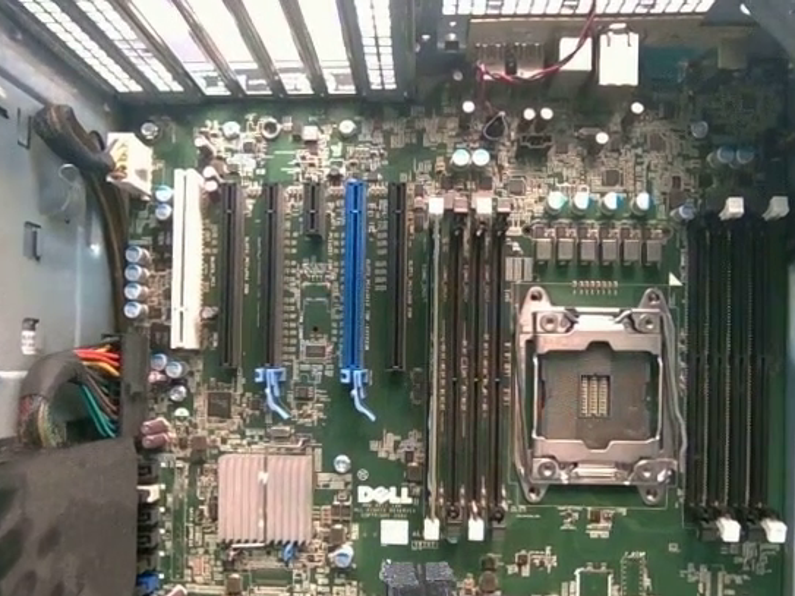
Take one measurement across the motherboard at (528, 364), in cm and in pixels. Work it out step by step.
Actual span ≈ 30.3 cm
Endpoints: (152, 362), (780, 366)
Apparent span = √((780 − 152)² + (366 − 362)²) = 628 px
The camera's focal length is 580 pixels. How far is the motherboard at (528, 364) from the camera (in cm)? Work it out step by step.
Depth = focal length × actual span ÷ apparent span = 580 × 30.3 ÷ 628 = 28.0 cm
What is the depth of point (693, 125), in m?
0.28
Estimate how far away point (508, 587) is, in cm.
27.9
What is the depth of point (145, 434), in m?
0.28
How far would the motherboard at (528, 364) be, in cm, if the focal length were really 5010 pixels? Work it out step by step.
Depth = focal length × actual span ÷ apparent span = 5010 × 30.3 ÷ 628 = 241.7 cm
